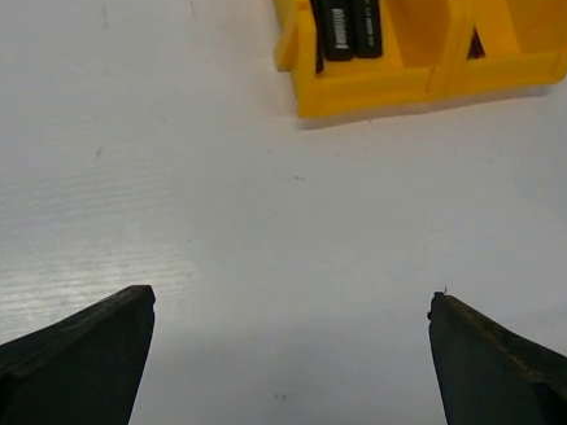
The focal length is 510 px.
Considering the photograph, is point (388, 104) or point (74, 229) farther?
point (388, 104)

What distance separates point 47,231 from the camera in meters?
0.34

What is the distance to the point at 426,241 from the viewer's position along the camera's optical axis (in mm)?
402

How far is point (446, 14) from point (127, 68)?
235 millimetres

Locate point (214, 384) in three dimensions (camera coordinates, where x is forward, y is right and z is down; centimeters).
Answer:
(34.5, -4.7, 11.8)

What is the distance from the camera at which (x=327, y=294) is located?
0.38 metres

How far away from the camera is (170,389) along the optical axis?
339mm

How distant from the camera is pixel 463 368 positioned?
4.36 inches

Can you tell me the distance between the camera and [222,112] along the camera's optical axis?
38.8cm

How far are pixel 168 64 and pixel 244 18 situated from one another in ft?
0.24

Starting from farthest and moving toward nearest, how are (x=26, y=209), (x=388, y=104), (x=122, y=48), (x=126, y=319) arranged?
(x=388, y=104) → (x=122, y=48) → (x=26, y=209) → (x=126, y=319)

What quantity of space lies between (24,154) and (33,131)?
0.68 inches

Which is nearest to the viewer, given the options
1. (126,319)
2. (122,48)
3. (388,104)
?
(126,319)

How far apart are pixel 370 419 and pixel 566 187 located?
0.885 ft

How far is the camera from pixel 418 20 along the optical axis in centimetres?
40.8

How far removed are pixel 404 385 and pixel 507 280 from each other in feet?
0.41

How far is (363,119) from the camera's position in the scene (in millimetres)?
412

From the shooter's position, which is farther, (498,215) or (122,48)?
(498,215)

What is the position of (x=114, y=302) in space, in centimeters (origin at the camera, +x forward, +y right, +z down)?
(13.0, -4.3, 2.3)

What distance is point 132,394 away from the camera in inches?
5.34

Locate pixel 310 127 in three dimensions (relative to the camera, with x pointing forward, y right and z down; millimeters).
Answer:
(401, 22, -66)

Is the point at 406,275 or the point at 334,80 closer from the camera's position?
the point at 334,80
